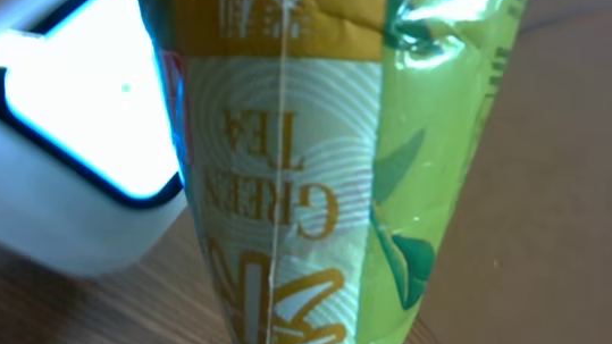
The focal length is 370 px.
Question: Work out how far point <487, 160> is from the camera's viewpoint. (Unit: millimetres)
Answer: 234

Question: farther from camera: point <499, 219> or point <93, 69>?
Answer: point <499, 219>

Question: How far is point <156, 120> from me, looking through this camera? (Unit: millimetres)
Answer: 152

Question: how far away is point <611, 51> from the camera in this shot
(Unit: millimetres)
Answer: 163

